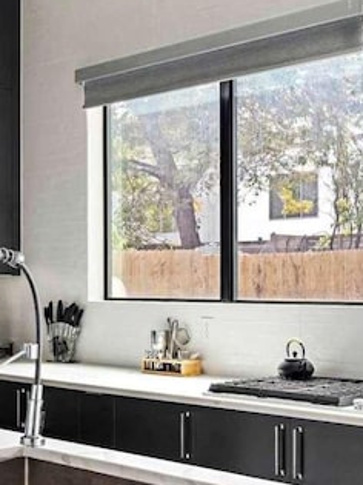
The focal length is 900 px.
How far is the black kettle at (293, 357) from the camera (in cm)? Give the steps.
Opposite edges: (296, 338), (296, 380)
Physical span ~ 16.3 cm
Apparent span = 380 - 338 = 42 px
Distance = focal length * physical span / apparent span = 900 * 16.3 / 42 = 349.3 cm
